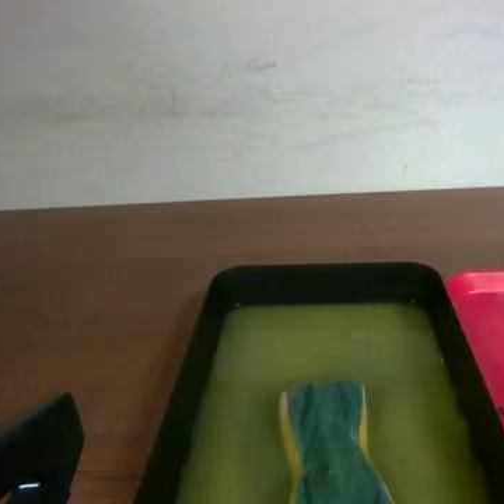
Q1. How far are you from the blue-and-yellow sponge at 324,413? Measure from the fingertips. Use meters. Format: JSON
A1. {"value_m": 0.183}

